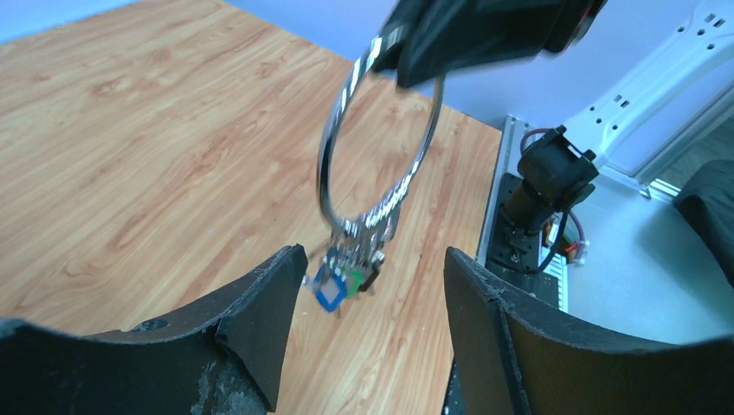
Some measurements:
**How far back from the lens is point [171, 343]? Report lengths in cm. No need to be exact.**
About 6cm

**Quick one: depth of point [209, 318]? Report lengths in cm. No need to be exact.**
About 8cm

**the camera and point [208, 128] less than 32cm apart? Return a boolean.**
False

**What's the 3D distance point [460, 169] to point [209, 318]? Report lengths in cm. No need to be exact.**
About 58cm

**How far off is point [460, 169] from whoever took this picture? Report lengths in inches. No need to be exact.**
About 24in

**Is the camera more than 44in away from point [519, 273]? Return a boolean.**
False

